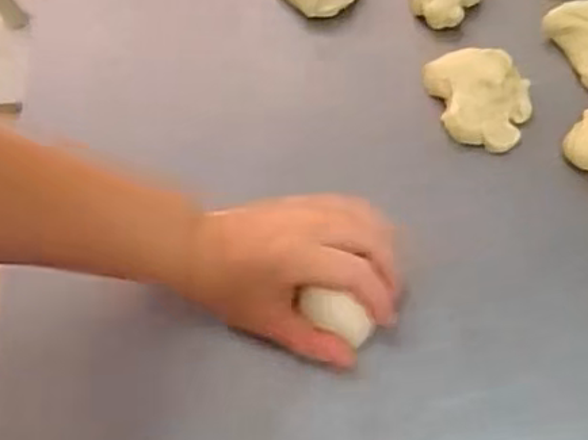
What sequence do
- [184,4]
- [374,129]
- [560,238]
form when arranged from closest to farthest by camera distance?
1. [560,238]
2. [374,129]
3. [184,4]

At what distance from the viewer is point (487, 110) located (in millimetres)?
535

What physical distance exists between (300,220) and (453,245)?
112 millimetres

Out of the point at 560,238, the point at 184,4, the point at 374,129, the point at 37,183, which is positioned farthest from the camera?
the point at 184,4

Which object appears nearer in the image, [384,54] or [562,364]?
[562,364]

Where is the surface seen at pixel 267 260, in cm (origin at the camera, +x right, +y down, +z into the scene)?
(-1.4, 2.3, 47.0)

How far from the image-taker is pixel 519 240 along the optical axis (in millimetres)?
521

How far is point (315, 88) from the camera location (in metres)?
0.596

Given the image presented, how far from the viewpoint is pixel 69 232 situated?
45.3cm

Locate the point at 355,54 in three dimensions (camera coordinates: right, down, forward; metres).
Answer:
(0.047, -0.123, 0.600)

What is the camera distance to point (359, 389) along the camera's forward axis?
1.616 feet

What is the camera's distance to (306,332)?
486mm

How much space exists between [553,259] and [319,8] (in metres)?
0.254

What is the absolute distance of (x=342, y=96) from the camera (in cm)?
58.9

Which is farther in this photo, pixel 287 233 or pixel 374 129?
pixel 374 129

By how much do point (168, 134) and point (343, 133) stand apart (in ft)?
0.411

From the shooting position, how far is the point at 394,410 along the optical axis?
48.3 centimetres

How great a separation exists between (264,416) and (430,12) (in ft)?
1.006

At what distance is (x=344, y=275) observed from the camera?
0.472m

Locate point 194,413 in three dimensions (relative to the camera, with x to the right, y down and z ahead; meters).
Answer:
(-0.061, 0.122, 0.520)

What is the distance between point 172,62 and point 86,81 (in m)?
0.063

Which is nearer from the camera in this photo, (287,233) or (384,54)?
(287,233)

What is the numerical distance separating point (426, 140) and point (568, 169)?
0.329 feet
